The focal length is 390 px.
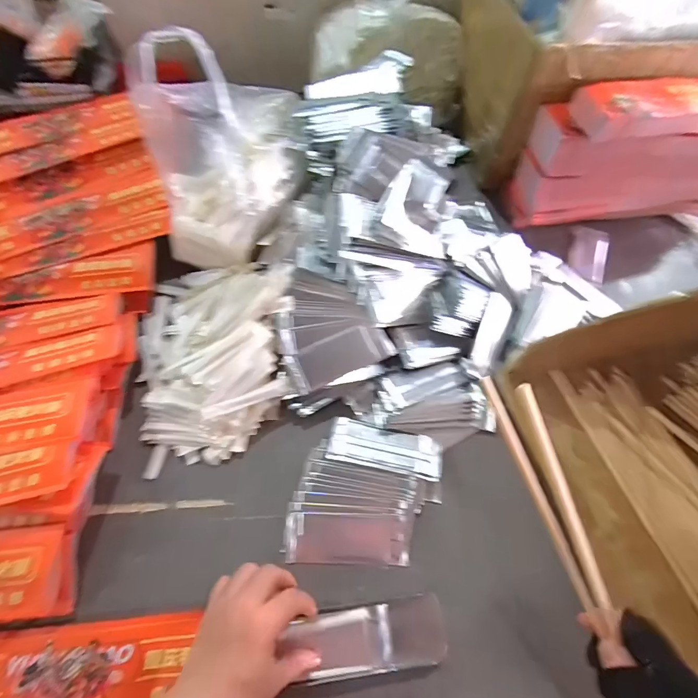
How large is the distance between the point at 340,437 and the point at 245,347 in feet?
0.486

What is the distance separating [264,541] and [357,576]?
0.373 feet

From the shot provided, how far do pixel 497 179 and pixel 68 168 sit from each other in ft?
2.062

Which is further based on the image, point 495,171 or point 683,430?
point 495,171

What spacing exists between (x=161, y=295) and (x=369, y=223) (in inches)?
11.87

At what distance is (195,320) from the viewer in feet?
1.566

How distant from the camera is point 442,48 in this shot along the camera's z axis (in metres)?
0.659

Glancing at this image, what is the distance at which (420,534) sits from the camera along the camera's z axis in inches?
16.24

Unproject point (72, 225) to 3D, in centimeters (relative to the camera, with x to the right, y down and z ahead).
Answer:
(-37.7, -16.9, 53.1)

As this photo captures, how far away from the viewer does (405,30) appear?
0.633m

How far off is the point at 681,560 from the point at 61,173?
861mm

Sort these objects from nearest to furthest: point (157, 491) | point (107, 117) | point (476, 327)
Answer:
point (157, 491) → point (476, 327) → point (107, 117)

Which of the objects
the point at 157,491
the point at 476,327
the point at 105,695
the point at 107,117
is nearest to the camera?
the point at 105,695

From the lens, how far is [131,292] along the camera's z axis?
1.691 feet

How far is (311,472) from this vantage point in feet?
1.396

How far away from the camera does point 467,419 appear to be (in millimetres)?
450

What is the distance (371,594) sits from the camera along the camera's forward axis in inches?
15.48

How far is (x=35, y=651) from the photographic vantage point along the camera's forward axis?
0.357 meters

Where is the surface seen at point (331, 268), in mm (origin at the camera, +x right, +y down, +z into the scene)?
(-22, -100, 483)

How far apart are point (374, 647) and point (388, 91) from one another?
25.22 inches

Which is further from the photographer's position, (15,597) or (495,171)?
(495,171)

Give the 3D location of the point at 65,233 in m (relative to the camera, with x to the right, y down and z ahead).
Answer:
(-0.384, -0.156, 0.529)
